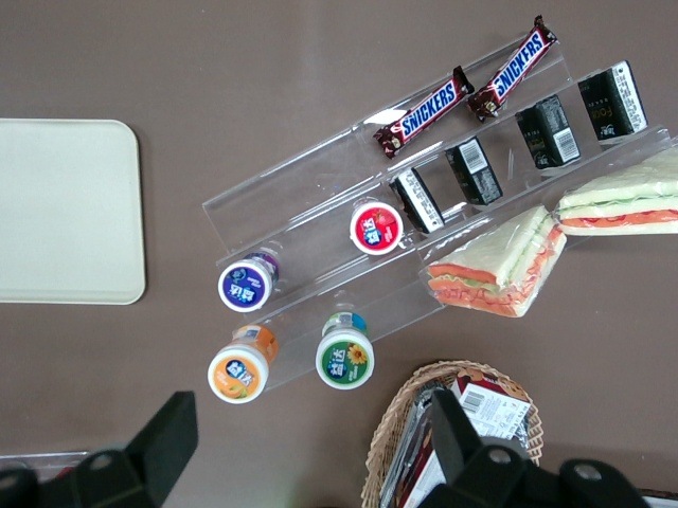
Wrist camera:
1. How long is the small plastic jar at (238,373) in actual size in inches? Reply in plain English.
3.5 inches or so.
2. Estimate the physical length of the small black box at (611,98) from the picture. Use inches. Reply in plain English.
It's 2.8 inches long.
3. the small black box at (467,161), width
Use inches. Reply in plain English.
I'd estimate 1.6 inches.
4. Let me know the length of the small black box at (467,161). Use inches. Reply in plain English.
around 2.8 inches
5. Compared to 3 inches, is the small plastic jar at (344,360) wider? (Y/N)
N
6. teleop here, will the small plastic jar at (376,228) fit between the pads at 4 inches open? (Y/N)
Y
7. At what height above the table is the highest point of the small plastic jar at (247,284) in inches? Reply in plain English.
It reaches 6.6 inches.
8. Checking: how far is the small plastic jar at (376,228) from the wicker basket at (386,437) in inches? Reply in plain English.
I'd say 13.8 inches.
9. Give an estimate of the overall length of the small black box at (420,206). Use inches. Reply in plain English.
It's 2.8 inches long.
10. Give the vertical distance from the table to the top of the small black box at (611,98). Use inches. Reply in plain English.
Its top is 5.4 inches up.
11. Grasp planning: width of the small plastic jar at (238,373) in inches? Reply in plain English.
Just about 2.0 inches.
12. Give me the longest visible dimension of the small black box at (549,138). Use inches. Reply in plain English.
close to 2.9 inches
